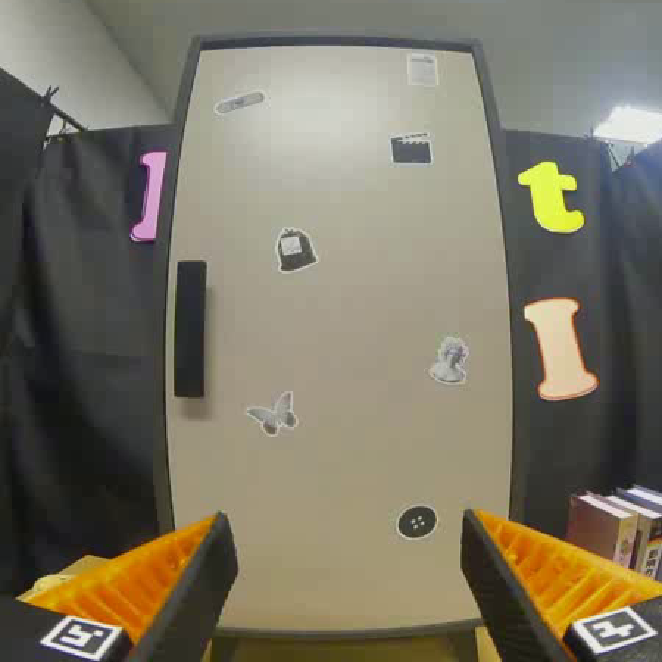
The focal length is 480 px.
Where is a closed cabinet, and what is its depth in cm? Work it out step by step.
Position in the image: (343, 333)
Edges: (166, 337), (511, 337)
Apparent size = 511 - 166 = 345 px
Actual size ≈ 32.6 cm
Distance from the camera = focal length · actual size / apparent size = 480 · 32.6 / 345 = 45.4 cm
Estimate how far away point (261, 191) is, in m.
0.46
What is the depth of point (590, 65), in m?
2.15
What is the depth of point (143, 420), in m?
0.98
